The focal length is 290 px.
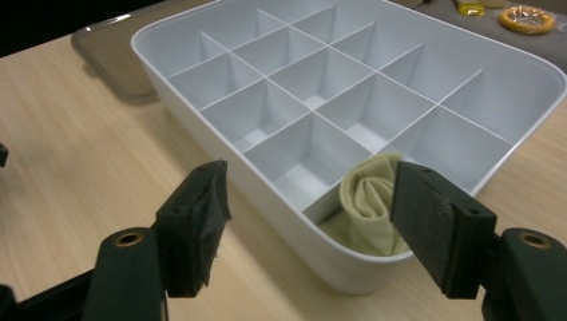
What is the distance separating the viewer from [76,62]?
0.39 metres

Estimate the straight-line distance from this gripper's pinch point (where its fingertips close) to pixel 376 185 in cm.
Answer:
8.6

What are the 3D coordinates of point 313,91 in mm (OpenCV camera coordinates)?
(34, -77, 320)

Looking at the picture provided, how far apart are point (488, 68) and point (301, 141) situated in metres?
0.18

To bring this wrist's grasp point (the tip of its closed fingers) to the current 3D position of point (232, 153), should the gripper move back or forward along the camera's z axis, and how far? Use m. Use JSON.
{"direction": "forward", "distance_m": 0.075}

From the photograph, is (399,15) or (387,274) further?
(399,15)

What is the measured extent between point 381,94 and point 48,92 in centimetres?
38.5

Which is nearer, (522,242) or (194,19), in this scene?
(522,242)

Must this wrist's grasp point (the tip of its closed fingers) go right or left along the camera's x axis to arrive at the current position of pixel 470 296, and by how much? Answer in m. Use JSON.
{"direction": "right", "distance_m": 0.038}

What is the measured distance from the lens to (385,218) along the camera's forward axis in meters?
0.16

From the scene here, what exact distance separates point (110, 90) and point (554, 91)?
439mm

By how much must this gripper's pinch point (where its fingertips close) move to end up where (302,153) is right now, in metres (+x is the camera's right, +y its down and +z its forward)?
(0.010, -0.016, 0.150)

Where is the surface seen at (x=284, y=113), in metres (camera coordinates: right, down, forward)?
(0.002, -0.045, 0.272)

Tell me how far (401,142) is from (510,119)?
122 millimetres

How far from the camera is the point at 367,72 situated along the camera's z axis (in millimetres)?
275

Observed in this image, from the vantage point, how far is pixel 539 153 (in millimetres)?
278

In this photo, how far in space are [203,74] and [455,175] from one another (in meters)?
0.25

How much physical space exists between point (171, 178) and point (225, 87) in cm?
11.4

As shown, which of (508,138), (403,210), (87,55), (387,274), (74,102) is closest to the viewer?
(403,210)

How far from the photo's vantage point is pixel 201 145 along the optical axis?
0.903ft

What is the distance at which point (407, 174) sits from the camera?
0.09 m

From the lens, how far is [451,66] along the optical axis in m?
0.29

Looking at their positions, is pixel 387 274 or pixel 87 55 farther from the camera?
pixel 87 55

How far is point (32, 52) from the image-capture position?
405mm

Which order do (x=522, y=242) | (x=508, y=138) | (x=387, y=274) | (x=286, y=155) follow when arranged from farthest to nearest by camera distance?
(x=508, y=138)
(x=286, y=155)
(x=387, y=274)
(x=522, y=242)

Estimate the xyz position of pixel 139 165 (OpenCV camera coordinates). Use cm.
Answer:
(-13.7, 0.4, 27.8)

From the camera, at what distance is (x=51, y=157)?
0.941 feet
